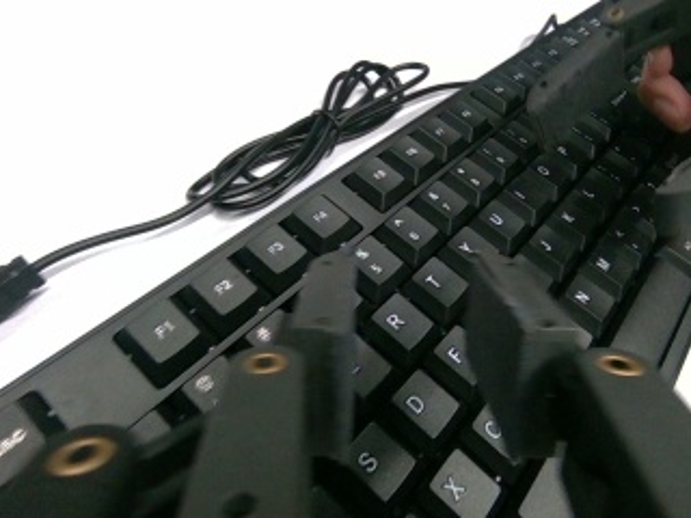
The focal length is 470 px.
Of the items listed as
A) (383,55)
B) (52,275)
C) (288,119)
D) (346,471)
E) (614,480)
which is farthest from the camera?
(383,55)

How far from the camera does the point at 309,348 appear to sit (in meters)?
0.075

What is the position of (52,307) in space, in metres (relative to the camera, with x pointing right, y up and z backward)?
(-0.086, -0.014, -0.141)

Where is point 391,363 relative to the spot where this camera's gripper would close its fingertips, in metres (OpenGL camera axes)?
(-0.004, -0.022, -0.013)

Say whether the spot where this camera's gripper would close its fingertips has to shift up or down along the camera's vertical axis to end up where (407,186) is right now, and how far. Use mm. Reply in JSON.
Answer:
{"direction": "up", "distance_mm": 32}

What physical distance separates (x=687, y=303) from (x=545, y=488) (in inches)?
3.77

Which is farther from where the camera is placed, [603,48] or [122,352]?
[603,48]

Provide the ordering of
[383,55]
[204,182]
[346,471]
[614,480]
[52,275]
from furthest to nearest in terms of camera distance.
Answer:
[383,55] > [204,182] > [52,275] > [346,471] > [614,480]

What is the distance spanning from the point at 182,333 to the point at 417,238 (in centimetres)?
7.4

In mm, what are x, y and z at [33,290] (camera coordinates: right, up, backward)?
(-89, -9, -138)

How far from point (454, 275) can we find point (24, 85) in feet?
0.617

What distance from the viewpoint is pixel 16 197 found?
0.162 meters

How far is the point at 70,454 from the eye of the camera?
0.057 m

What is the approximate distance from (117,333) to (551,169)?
15.9cm

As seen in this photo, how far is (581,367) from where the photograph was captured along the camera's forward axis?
6.5 cm

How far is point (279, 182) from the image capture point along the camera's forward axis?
0.572ft

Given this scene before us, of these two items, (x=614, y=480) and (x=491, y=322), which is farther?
(x=491, y=322)

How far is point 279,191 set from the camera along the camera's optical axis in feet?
0.561

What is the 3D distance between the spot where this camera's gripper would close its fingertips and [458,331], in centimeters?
2.8

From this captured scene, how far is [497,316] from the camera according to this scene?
0.271ft

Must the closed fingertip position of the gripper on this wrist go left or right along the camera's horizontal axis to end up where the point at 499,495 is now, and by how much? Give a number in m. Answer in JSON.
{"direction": "right", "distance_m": 0.020}

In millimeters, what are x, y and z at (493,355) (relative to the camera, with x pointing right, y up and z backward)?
(27, -18, -84)

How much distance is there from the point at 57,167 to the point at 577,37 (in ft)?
0.850

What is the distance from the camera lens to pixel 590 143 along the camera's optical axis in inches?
7.60

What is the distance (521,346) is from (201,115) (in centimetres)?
17.2

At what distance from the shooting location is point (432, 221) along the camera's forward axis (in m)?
0.158

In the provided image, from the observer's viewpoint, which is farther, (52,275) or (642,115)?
(642,115)
